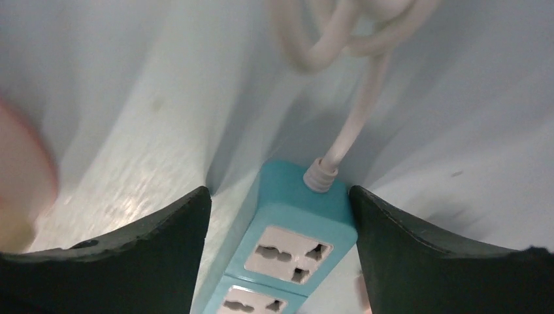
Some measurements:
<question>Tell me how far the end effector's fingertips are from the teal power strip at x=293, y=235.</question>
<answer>0.029 meters</answer>
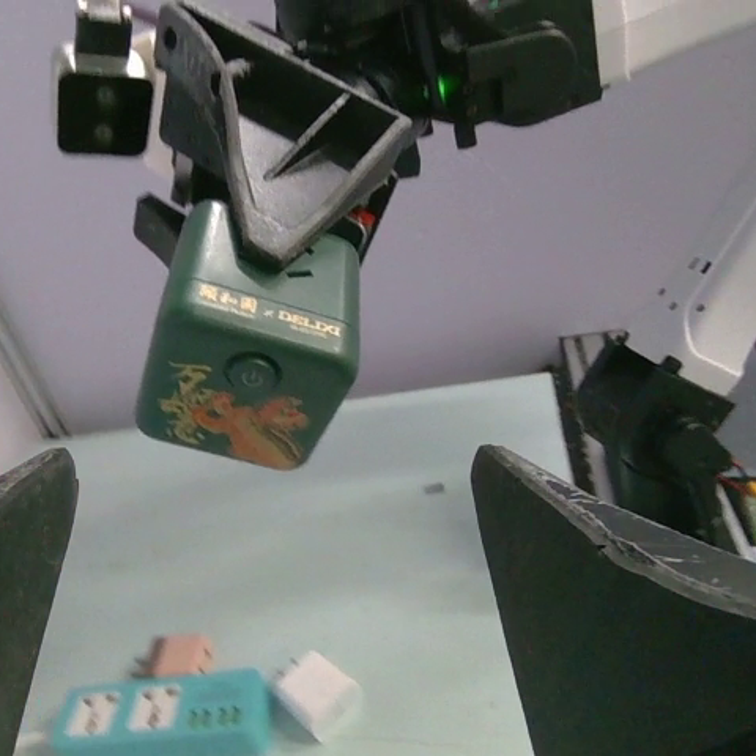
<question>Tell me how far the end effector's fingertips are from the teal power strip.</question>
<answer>0.382 meters</answer>
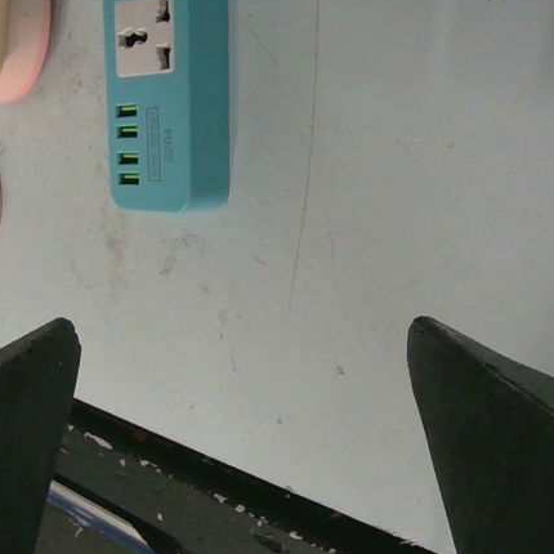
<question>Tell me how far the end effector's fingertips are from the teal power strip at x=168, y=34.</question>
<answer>0.148 meters</answer>
